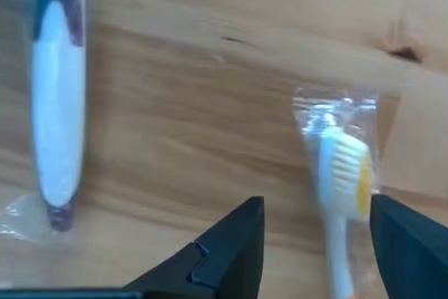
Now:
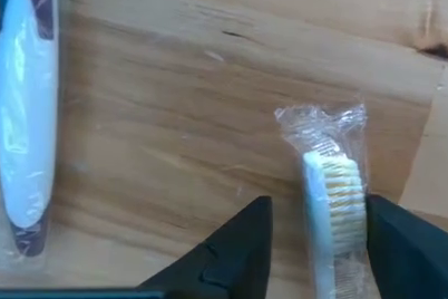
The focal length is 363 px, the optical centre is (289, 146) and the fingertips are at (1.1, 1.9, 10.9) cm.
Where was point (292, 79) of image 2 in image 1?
[284, 78]
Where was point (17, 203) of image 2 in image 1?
[52, 185]
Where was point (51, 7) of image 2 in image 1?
[81, 18]
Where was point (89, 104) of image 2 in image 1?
[110, 100]
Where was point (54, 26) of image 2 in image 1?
[82, 34]
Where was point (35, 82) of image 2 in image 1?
[67, 83]
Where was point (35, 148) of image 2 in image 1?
[67, 140]
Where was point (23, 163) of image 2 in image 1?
[57, 152]
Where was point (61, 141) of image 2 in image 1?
[89, 133]
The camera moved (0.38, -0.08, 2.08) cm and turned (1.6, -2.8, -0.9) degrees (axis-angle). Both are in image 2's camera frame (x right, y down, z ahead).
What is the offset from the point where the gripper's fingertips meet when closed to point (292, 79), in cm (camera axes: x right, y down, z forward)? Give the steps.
Match in image 1: (284, 78)
Lens distortion: small
Without the rotation = (284, 78) rotated by (-1.6, 2.8, 0.9) degrees = (303, 88)
Disparity in x = 303 - 292 = 11 px
Pixels from centre = 303 - 289 = 14 px
Depth = (focal length * move right - pixels from centre * move ahead) / disparity = (363 * 0.38 - 14 * 2.08) / 11 = (137.94 - 29.12) / 11 = 108.82 / 11 = 9.9 cm
Right of the camera = (x - centre x) * depth / focal length = (292 - 289) * 9.9 / 363 = 0.1 cm
Down from the camera = (y - centre y) * depth / focal length = (79 - 146) * 9.9 / 363 = -1.8 cm
Offset = (right, down, depth) - fingertips = (0.1, -1.8, 9.9) - (1.1, 1.9, 10.9) = (-1.0, -3.7, -1.0) cm
Between the fingers? no
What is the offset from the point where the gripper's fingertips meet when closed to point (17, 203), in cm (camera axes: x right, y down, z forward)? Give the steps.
Match in image 1: (52, 185)
Lens distortion: small
Without the rotation = (52, 185) rotated by (-1.6, 2.8, 0.9) degrees = (75, 190)
Disparity in x = 75 - 17 = 58 px
Pixels from centre = 75 - 289 = -214 px
Depth = (focal length * move right - pixels from centre * move ahead) / disparity = (363 * 0.38 - (-214) * 2.08) / 58 = (137.94 - (-445.12)) / 58 = 583.06 / 58 = 10.1 cm
Right of the camera = (x - centre x) * depth / focal length = (17 - 289) * 10.1 / 363 = -7.6 cm
Down from the camera = (y - centre y) * depth / focal length = (203 - 146) * 10.1 / 363 = 1.6 cm
Offset = (right, down, depth) - fingertips = (-7.6, 1.6, 10.1) - (1.1, 1.9, 10.9) = (-8.7, -0.3, -0.8) cm
Between the fingers? no
